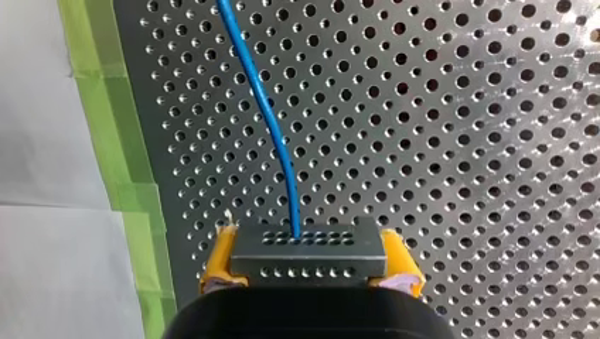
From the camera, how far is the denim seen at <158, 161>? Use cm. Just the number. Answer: not in the image
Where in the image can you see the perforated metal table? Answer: <495, 141>
